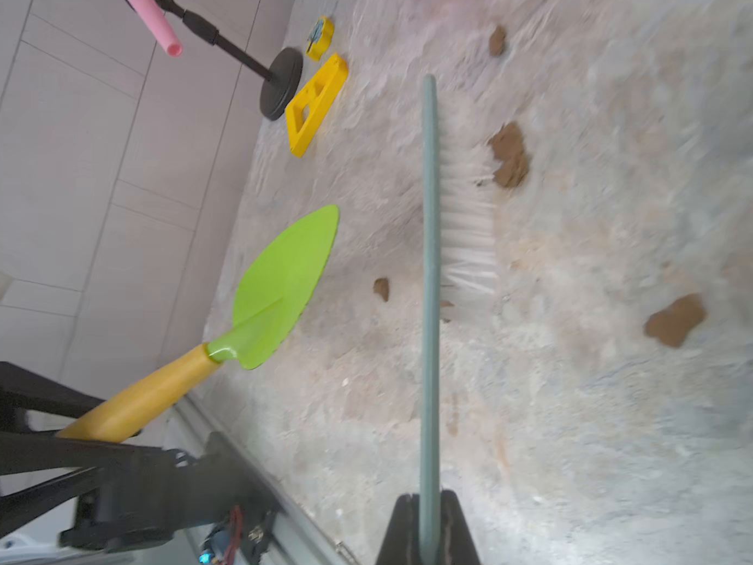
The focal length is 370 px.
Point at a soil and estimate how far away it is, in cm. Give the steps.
Position in the image: (509, 160)
Opposite edges: (504, 124), (514, 188)
Span in pixels = √((514 − 504)² + (188 − 124)²) = 65 px
Real span ≈ 5.4 cm
Depth = focal length × real span / span in pixels = 370 × 5.4 / 65 = 30.7 cm
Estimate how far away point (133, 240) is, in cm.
61.1
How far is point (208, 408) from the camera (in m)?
0.58
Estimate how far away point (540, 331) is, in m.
0.25
